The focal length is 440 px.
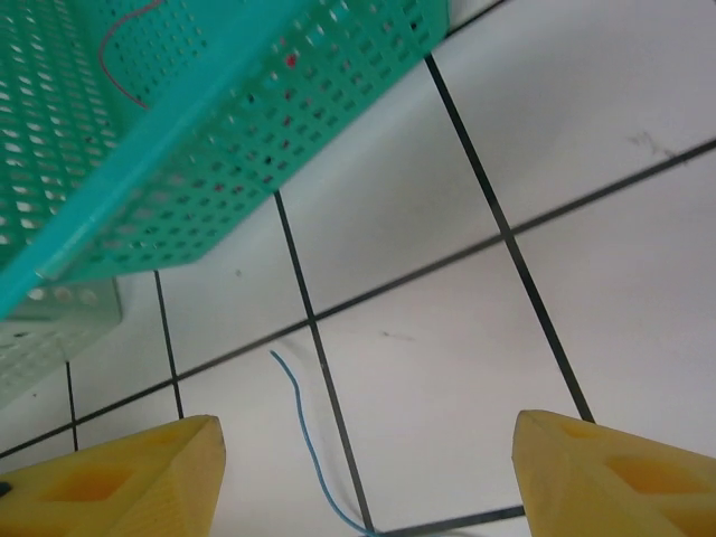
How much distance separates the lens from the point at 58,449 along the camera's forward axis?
0.296 meters

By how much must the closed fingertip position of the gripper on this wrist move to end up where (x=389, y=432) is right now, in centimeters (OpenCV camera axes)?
(1.2, 3.5, 9.9)

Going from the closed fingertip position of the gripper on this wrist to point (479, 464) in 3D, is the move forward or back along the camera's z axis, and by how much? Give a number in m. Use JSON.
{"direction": "forward", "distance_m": 0.080}

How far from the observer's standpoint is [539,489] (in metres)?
0.081

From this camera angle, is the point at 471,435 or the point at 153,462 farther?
the point at 471,435

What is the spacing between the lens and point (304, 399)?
0.213 meters

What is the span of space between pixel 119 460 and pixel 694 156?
192mm

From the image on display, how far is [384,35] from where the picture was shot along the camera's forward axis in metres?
0.168

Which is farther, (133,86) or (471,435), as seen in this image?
(133,86)

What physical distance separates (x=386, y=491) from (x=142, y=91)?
0.968 feet

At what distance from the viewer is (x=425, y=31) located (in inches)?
7.28

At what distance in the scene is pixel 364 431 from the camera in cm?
19.7

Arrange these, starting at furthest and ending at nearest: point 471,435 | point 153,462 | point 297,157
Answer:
point 297,157
point 471,435
point 153,462

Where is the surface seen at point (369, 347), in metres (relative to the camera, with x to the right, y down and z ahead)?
(0.005, 0.034, 0.201)

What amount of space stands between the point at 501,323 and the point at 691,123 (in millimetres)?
98

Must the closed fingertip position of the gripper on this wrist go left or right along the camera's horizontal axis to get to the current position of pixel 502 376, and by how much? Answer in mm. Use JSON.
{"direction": "right", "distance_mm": 55}

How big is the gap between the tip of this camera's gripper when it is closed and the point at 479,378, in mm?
97

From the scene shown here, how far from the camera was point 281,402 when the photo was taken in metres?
0.219

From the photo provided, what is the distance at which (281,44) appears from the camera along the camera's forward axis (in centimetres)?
13.8

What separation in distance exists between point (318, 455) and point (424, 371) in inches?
2.60

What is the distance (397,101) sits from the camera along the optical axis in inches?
8.36

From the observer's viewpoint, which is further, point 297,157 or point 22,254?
point 297,157

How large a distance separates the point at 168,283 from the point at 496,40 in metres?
0.221

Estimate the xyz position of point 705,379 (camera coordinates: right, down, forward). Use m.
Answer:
(0.115, 0.035, 0.145)

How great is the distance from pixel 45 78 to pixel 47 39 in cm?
5.0

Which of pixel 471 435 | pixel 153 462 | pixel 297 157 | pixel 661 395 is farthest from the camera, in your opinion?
pixel 297 157

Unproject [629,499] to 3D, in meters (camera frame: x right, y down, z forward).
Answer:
(0.036, 0.030, 0.058)
